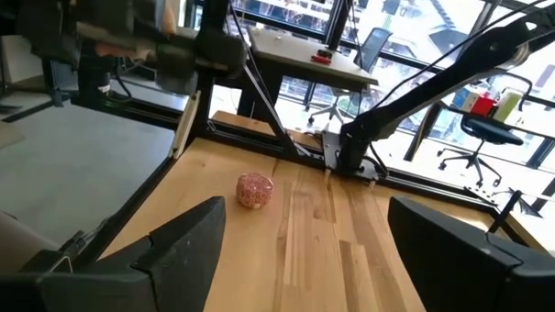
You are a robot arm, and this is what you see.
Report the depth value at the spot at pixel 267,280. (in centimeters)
39.2 cm
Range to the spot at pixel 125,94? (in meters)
0.715 m
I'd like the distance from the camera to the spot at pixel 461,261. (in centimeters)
6.9 cm
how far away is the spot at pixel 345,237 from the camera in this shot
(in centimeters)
50.6 cm
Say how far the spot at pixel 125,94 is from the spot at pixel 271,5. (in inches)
116.2 in
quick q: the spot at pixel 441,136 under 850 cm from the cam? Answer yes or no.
yes
